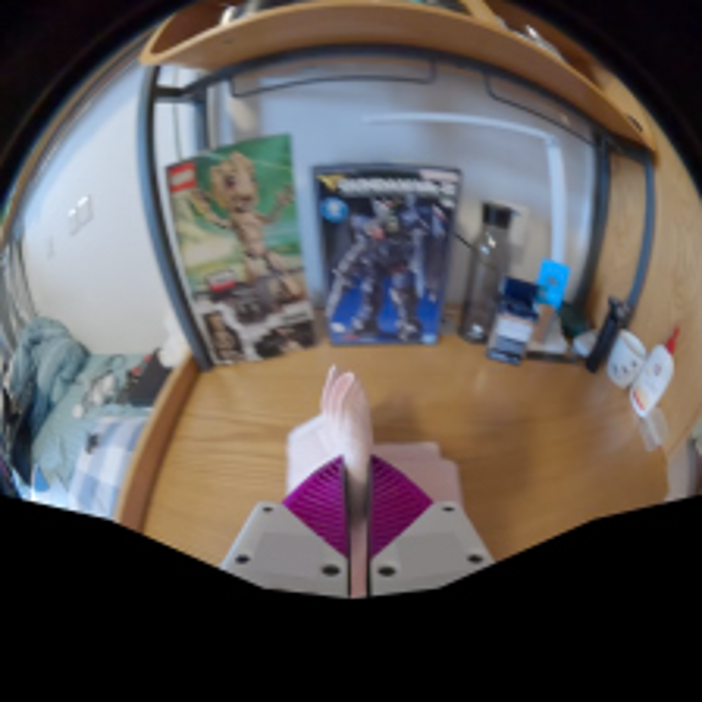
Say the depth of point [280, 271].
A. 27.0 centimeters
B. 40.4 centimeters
B.

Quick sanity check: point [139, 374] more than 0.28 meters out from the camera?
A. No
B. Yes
B.

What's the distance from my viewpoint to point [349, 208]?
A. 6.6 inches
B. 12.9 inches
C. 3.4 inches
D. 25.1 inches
B.

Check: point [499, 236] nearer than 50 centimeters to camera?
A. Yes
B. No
A.

